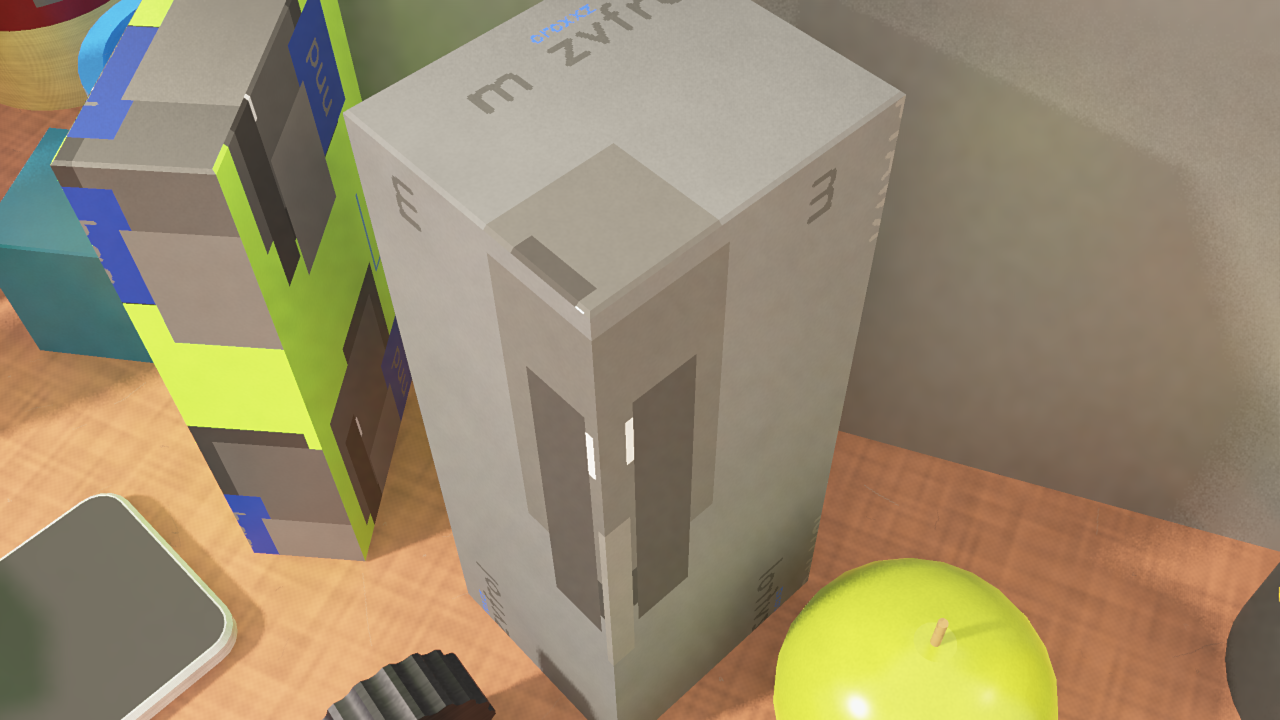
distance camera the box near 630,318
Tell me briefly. Estimated at 0.204 m.
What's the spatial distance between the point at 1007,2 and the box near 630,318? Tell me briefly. 0.128 m
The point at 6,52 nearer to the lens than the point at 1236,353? No
